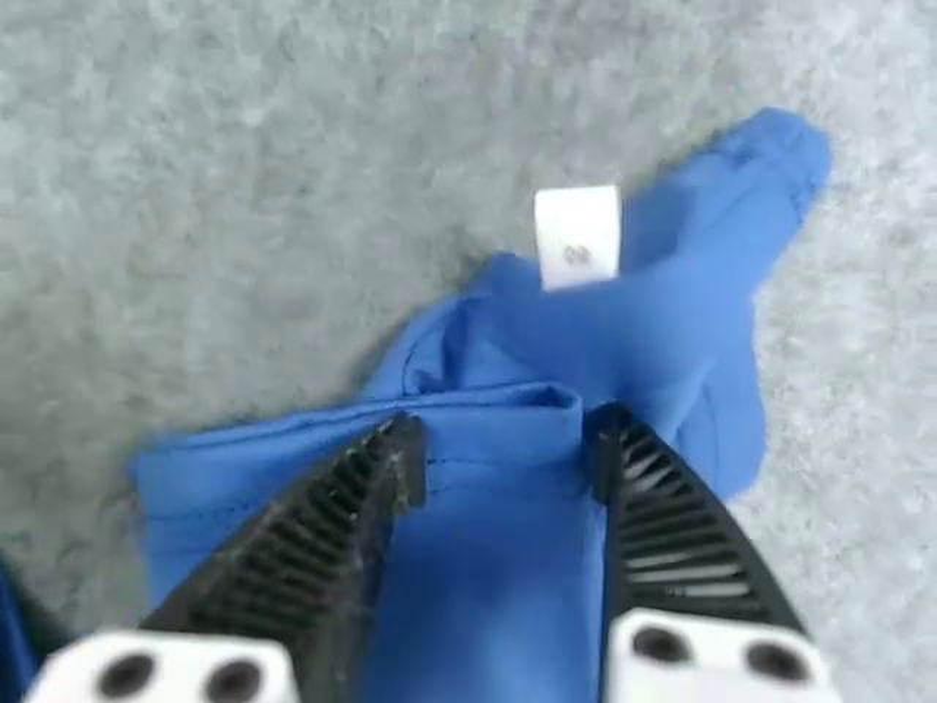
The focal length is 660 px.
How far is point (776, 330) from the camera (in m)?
0.154
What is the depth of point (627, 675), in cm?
7.1
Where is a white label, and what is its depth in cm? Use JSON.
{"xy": [574, 235], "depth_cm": 13.6}
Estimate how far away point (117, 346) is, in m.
0.130
